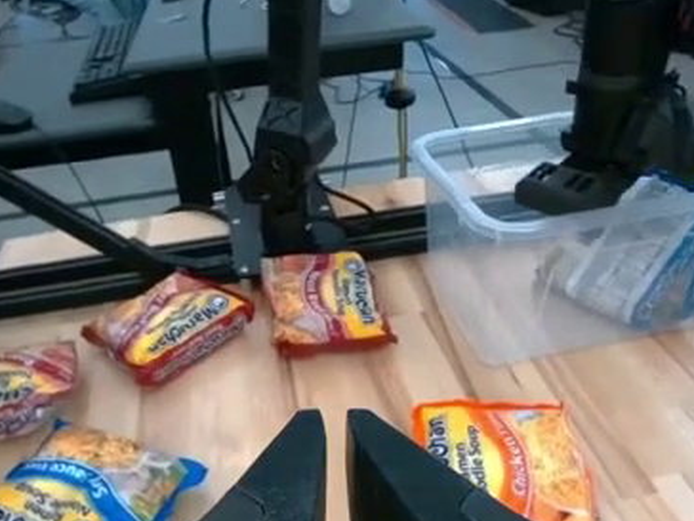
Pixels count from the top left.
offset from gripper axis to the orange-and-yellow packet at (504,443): right 145 mm; down 172 mm
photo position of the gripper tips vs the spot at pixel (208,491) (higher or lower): higher
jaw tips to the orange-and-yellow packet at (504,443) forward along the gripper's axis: 278 mm
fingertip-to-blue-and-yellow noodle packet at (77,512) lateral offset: left 147 mm
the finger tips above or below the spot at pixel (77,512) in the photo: above
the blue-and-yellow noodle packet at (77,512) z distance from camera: 412 mm
